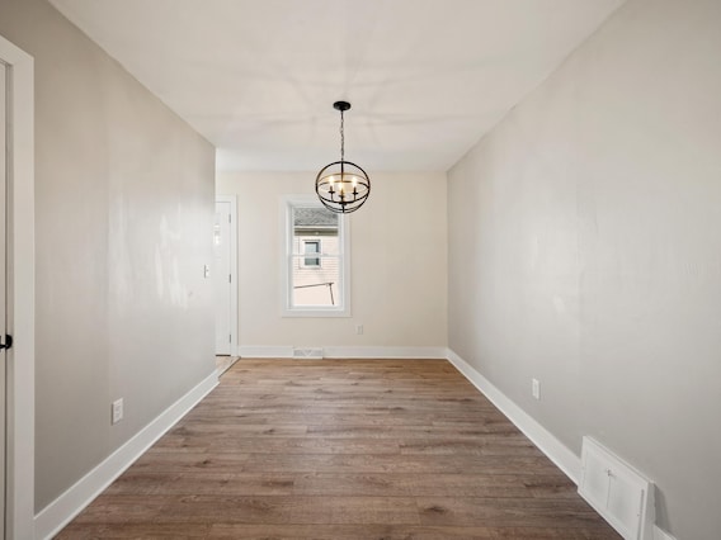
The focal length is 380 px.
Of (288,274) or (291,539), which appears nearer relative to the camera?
(291,539)

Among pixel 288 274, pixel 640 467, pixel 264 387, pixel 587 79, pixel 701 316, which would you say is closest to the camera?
pixel 701 316

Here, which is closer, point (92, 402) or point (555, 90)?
point (92, 402)

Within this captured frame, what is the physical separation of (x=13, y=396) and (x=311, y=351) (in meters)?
3.71

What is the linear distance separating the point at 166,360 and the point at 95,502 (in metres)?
1.05

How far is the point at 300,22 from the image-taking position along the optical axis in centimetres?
192

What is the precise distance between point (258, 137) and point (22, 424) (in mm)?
2901

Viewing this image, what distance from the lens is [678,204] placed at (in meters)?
1.57

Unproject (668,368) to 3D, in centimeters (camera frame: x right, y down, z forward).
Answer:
(127, 41, 162)

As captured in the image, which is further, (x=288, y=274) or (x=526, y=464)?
(x=288, y=274)

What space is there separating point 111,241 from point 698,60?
291 cm

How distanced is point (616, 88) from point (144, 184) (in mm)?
2828

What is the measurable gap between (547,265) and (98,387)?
2865 mm

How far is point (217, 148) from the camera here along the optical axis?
13.1 ft

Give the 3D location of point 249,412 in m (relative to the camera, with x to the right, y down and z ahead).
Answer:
(-0.95, 1.21, 3.16)

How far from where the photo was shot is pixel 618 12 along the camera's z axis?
1.88m

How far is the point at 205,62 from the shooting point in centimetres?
229

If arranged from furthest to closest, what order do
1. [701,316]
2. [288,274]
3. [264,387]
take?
[288,274] > [264,387] > [701,316]

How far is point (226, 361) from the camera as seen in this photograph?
15.6 ft

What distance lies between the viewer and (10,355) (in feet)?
4.82

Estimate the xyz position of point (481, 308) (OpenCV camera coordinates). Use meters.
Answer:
(1.22, 0.39, 3.88)

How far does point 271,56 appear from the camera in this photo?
222 centimetres

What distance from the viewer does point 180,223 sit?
3115 millimetres
